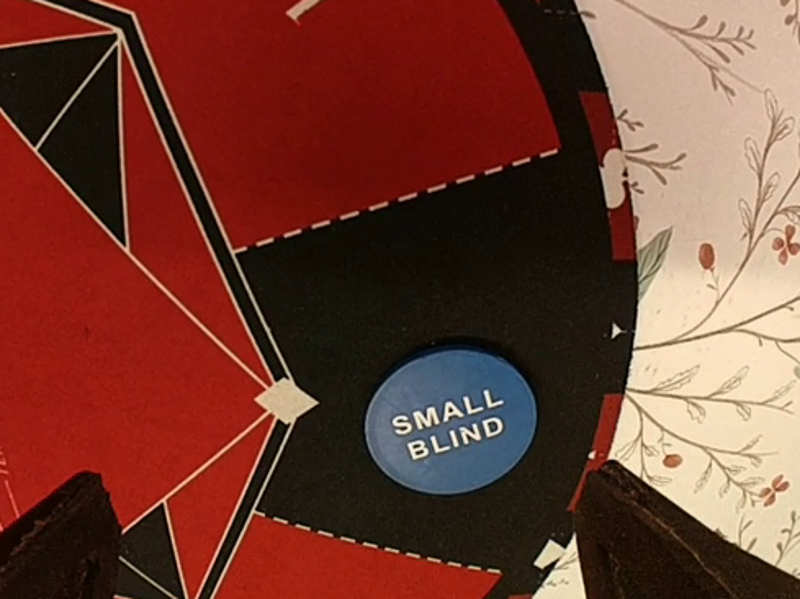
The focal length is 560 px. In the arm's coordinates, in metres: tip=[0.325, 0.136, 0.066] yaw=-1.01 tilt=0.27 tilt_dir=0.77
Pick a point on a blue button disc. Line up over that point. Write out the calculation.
Blue button disc: pixel (452, 421)
Spot straight below the gripper: (356, 377)
Gap right in the image ~ 0.027 m
Gap up in the image ~ -0.012 m
Image right, in the arm's axes = (cos(yaw), sin(yaw)) = (cos(-1.01), sin(-1.01)) = (0.532, -0.847)
Image up, in the arm's axes = (-sin(yaw), cos(yaw)) = (0.847, 0.532)
Move = gap right * image right + gap up * image up = 0.027 * (0.532, -0.847) + (-0.012) * (0.847, 0.532) = (0.004, -0.029) m
Target = tip + move = (0.325, 0.136) + (0.004, -0.029) = (0.329, 0.107) m
Length of the move = sqrt(0.004**2 + (-0.029)**2) = 0.029 m
Lined up already (within 0.02 m)? 0.029 >= 0.02, so no
